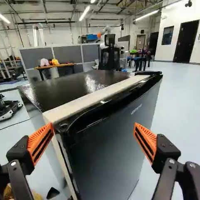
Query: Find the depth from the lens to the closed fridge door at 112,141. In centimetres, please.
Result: 24.3
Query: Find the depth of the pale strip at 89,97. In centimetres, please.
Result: 23.1
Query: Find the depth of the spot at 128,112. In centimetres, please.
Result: 26.3
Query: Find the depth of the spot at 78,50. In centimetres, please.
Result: 299.2
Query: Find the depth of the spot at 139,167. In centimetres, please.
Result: 60.7
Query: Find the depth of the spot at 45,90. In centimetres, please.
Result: 29.7
